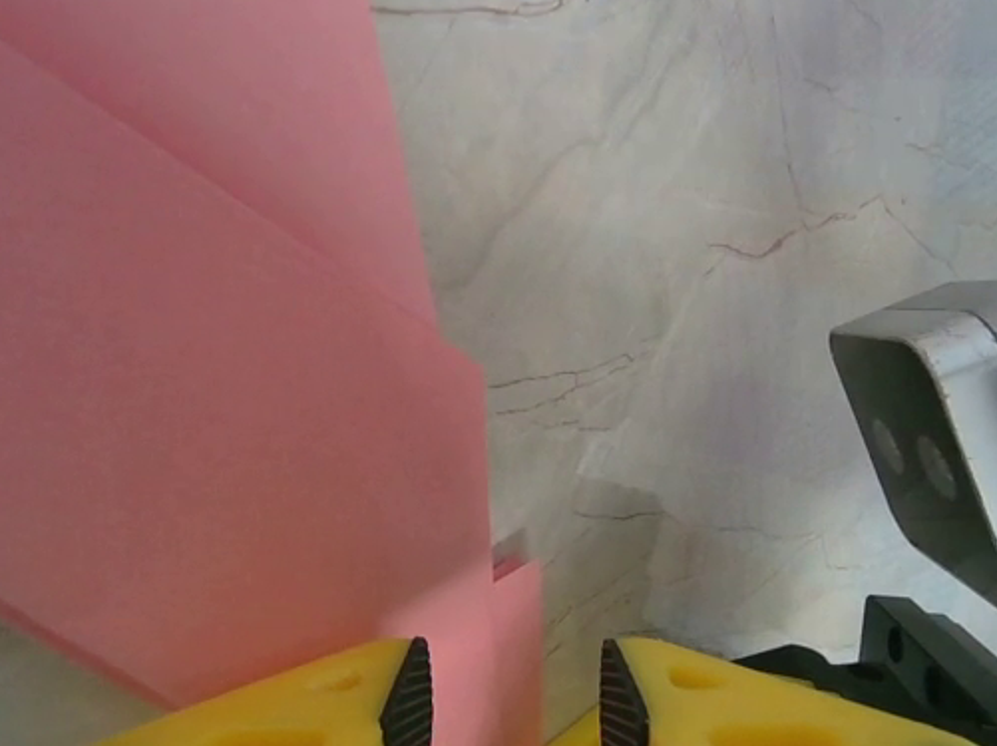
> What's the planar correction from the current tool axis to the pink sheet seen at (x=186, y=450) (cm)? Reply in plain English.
The horizontal and vertical correction to target the pink sheet seen at (x=186, y=450) is 3.4 centimeters to the left and 3.0 centimeters up.
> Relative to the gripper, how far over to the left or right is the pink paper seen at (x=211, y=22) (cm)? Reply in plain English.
The off-center distance of the pink paper seen at (x=211, y=22) from the gripper centerline is 2.9 centimeters to the left.
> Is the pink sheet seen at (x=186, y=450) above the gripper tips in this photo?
Yes.
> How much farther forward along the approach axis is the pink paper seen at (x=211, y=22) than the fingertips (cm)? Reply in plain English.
The forward distance from the fingertips along the tool axis to the pink paper seen at (x=211, y=22) is 1.2 centimeters.
